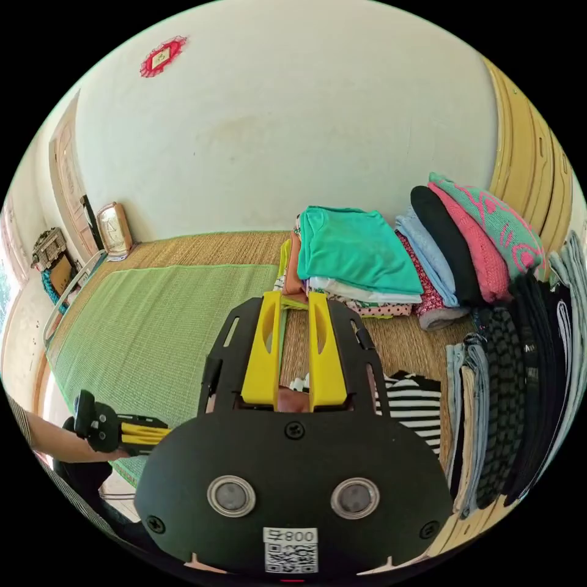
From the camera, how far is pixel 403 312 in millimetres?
347

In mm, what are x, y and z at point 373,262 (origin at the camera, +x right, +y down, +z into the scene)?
(174, -75, 344)

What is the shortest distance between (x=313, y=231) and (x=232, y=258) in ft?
1.126

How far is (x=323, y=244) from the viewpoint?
349 mm

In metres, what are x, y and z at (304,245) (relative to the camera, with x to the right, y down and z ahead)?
(0.025, -0.114, 0.368)

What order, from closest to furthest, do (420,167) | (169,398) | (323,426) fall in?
(323,426), (169,398), (420,167)

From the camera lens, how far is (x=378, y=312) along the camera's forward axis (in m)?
0.348

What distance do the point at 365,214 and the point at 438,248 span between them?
0.804 ft

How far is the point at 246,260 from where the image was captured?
587mm

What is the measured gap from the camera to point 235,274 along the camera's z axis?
1.756 ft

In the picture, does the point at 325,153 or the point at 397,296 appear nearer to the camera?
the point at 397,296

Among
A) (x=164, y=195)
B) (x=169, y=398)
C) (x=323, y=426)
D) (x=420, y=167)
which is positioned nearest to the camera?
(x=323, y=426)

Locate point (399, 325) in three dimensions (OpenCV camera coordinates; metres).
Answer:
(0.267, 0.071, 0.380)

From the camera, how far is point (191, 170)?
0.507m

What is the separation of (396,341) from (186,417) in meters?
0.496

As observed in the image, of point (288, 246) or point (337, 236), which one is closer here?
point (337, 236)

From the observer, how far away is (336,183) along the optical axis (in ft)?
1.728

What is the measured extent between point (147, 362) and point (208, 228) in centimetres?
62.7

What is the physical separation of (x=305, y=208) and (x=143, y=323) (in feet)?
2.301

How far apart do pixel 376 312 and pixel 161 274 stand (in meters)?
0.752

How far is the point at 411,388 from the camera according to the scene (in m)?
0.232

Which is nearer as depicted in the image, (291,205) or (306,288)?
(306,288)

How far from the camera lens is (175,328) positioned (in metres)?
0.405
